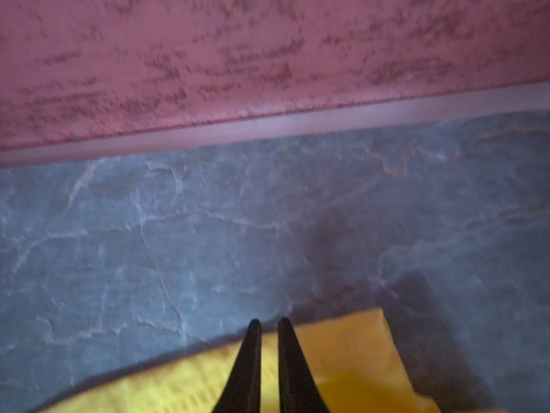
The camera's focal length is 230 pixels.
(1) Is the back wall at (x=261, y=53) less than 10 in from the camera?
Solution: Yes
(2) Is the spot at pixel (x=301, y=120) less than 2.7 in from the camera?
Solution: No
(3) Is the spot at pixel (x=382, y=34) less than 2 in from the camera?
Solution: No
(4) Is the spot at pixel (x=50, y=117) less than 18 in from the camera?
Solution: Yes
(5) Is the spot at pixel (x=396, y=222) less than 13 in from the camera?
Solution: Yes
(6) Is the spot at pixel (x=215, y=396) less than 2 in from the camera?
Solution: No
